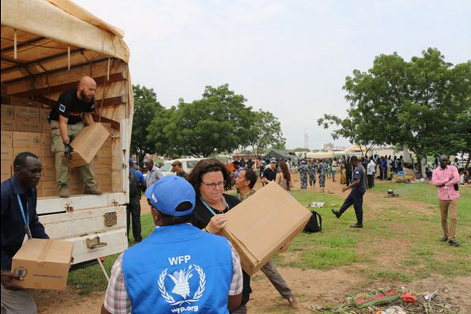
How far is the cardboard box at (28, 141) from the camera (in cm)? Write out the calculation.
Edges: (12, 142), (41, 142)
Real size ≈ 29.2 cm
Apparent size = 41 - 12 = 29 px
Focal length ≈ 400 px
Distance = focal length · real size / apparent size = 400 · 29.2 / 29 = 402.8 cm
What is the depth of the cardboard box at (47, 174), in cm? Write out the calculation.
Edges: (42, 173), (55, 173)
Real size ≈ 14.3 cm
Apparent size = 55 - 42 = 13 px
Distance = focal length · real size / apparent size = 400 · 14.3 / 13 = 440.0 cm
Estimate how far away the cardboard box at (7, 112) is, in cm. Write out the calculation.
Edges: (7, 104), (7, 119)
Real size ≈ 17.5 cm
Apparent size = 119 - 104 = 15 px
Distance = focal length · real size / apparent size = 400 · 17.5 / 15 = 466.7 cm
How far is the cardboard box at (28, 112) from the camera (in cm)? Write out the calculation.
Edges: (14, 111), (39, 112)
Real size ≈ 30.9 cm
Apparent size = √((39 - 14)² + (112 - 111)²) = 25 px
Distance = focal length · real size / apparent size = 400 · 30.9 / 25 = 494.4 cm
